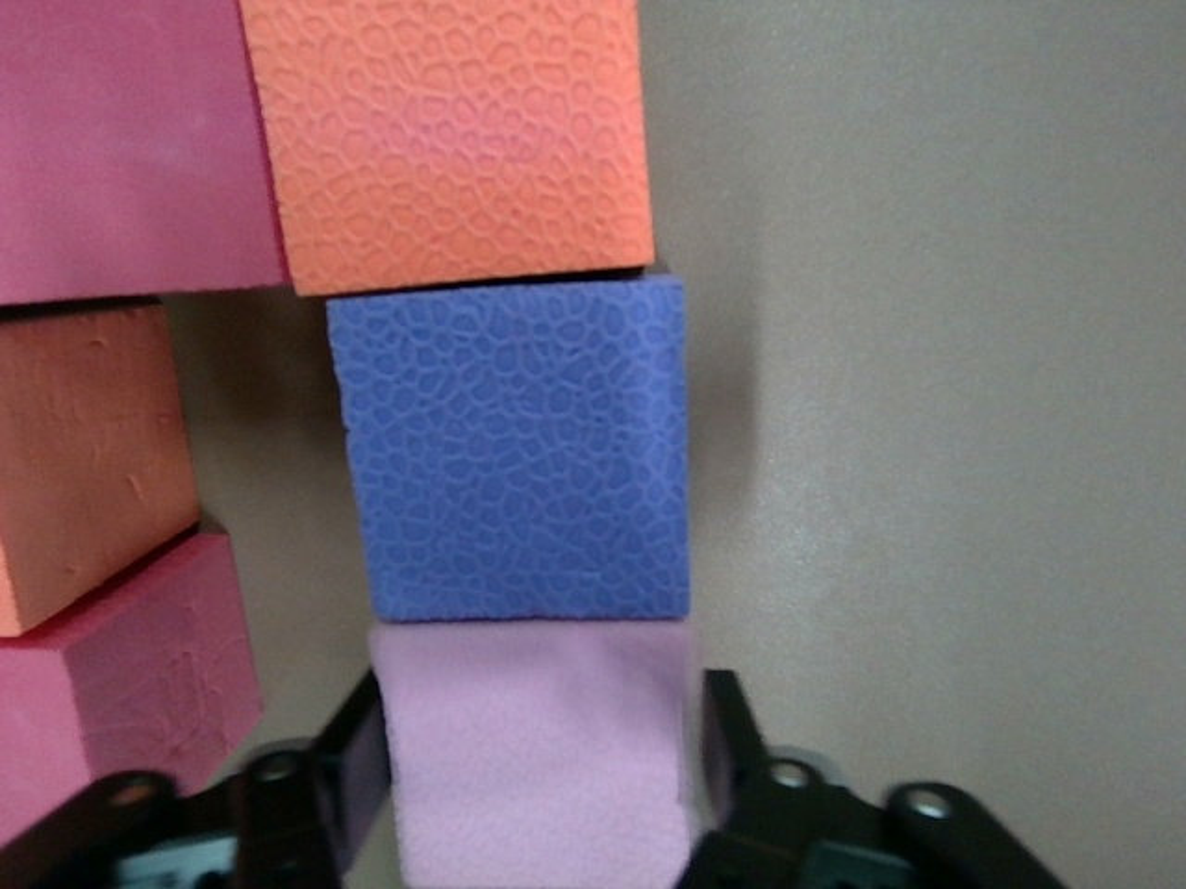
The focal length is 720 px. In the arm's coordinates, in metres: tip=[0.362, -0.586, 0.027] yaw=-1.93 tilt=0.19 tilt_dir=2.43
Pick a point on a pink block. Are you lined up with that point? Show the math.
Pink block: at (536, 758)
Where the gripper would land: (553, 723)
Gap right in the image ≈ 0.000 m
Gap up in the image ≈ 0.012 m, ignoring height (the point only appears below the landing spot because of the viewpoint)
Image right, in the arm's axes = (cos(yaw), sin(yaw)) = (cos(-1.93), sin(-1.93)) = (-0.352, -0.936)
Image up, in the arm's axes = (-sin(yaw), cos(yaw)) = (0.936, -0.352)
Move = gap right · image right + gap up · image up = 0.000 · (-0.352, -0.936) + 0.012 · (0.936, -0.352) = (0.011, -0.004) m
New position = tip + move = (0.362, -0.586) + (0.011, -0.004) = (0.373, -0.590) m
Length of the move = √(0.011² + (-0.004)²) = 0.012 m
Lined up (within 0.02 m)? 0.012 < 0.02, so yes
